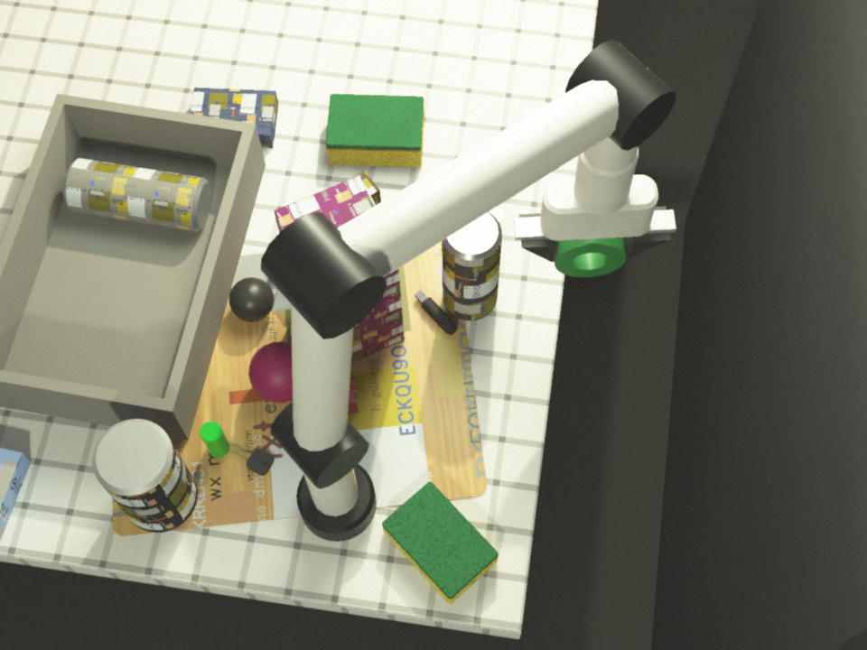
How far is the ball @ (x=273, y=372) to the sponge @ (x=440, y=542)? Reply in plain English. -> Going straight from the ball @ (x=273, y=372) to the sponge @ (x=440, y=542) covers 212 mm.
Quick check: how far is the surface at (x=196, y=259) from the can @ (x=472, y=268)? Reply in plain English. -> A straight line from the surface at (x=196, y=259) to the can @ (x=472, y=268) would be 298 mm long.
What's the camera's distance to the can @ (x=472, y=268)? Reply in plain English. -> From the look of it, the can @ (x=472, y=268) is 1115 mm from the camera.
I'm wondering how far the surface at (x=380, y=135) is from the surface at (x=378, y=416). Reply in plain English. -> distance from the surface at (x=378, y=416) to the surface at (x=380, y=135) is roughly 285 mm
